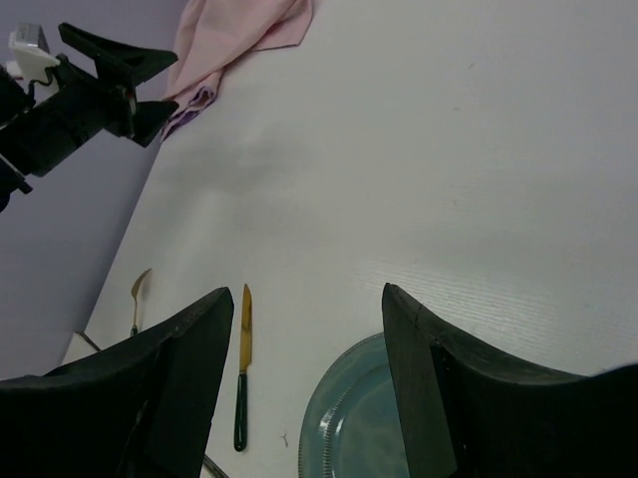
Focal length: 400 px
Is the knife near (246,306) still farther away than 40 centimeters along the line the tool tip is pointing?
Nope
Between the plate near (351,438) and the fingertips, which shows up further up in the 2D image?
The fingertips
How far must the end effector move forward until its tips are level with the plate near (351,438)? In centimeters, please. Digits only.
0.8
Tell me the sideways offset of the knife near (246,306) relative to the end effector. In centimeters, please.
left by 8.8
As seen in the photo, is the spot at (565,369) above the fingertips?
Nope
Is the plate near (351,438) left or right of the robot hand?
right
